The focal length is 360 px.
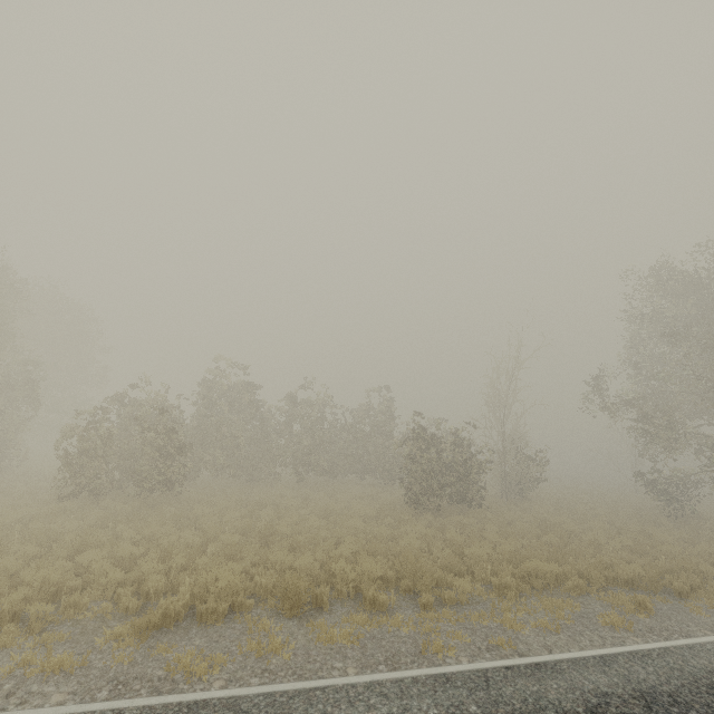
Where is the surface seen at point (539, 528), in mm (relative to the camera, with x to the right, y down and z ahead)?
(8143, 7645, 15938)

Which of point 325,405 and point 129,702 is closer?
point 129,702

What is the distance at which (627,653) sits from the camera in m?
6.39

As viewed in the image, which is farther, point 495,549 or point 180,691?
point 495,549

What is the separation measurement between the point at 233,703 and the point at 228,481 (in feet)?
60.9

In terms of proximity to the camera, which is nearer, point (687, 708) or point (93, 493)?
point (687, 708)

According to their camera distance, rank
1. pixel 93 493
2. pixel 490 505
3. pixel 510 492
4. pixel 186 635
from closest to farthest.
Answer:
pixel 186 635 → pixel 93 493 → pixel 490 505 → pixel 510 492

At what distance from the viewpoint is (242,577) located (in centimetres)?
847

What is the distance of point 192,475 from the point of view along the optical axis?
1966 centimetres

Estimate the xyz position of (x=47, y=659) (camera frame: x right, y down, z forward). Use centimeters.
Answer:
(-462, 452, 533)

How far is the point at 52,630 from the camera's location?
616 cm

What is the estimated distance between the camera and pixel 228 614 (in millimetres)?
7102

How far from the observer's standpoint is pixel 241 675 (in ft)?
17.5

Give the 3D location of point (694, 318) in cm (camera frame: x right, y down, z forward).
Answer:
(1551, -177, 1641)

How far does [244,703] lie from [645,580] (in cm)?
1089

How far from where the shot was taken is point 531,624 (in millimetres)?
7527

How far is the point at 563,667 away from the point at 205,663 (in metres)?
5.68

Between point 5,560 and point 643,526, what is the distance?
2402cm

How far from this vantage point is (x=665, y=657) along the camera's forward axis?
20.7 feet

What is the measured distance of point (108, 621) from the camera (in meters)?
6.54

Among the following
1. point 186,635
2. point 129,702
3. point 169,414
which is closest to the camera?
point 129,702

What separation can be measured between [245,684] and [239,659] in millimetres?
688
